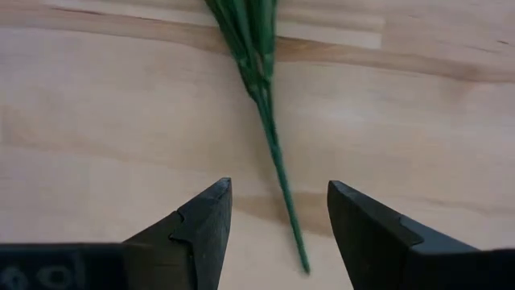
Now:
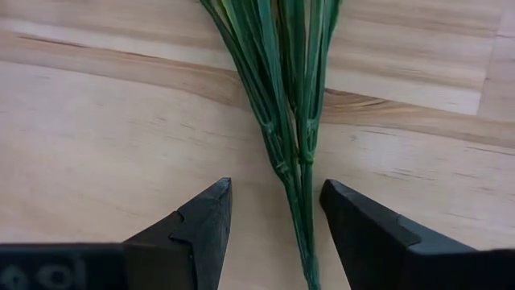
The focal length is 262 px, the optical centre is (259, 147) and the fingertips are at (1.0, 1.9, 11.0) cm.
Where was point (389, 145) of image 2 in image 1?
[323, 71]
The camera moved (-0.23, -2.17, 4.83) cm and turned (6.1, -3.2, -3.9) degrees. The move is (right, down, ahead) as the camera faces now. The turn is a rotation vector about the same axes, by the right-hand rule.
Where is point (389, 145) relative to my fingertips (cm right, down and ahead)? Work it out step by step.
Same point in image 1: (323, 71)
Lens distortion: small
Corrected for the turn = (323, 71) rotated by (-6.1, 3.2, 3.9) degrees = (341, 104)
Parallax in x = 341 − 389 = -48 px
Pixels from centre = 341 − 259 = 82 px
Depth = (focal length × move right − pixels from centre × move ahead) / parallax = (262 × (-0.23) − 82 × 4.83) / (-48) = (-60.26 − 396.06) / (-48) = -456.32 / (-48) = 9.5 cm
Right of the camera = (x − centre x) × depth / focal length = (389 − 259) × 9.5 / 262 = 4.7 cm
Down from the camera = (y − centre y) × depth / focal length = (145 − 147) × 9.5 / 262 = -0.1 cm
From the fingertips = (right, down, depth) − fingertips = (4.7, -0.1, 9.5) − (1.0, 1.9, 11.0) = (3.7, -2.0, -1.5) cm
Between the fingers? no
